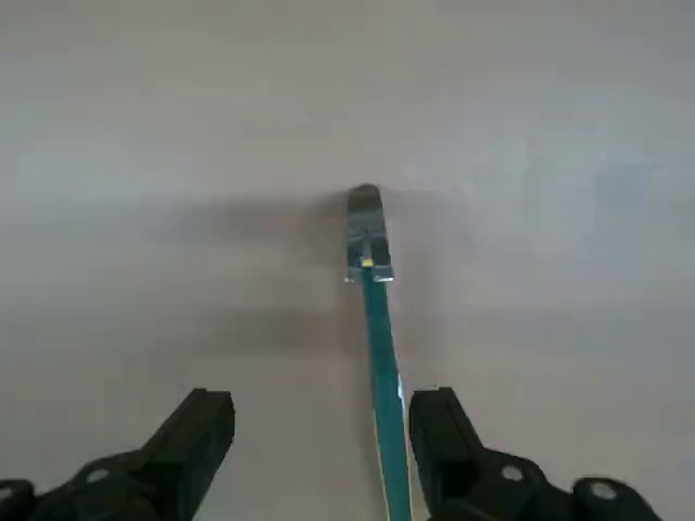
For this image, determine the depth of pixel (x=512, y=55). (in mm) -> 278 mm
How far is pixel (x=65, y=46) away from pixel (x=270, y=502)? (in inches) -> 14.8 in
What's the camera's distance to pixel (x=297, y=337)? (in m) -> 0.318 m
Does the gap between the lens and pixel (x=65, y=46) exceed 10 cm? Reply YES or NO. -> YES
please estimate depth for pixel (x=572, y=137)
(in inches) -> 11.2 in
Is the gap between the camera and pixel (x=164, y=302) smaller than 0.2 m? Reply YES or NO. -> NO
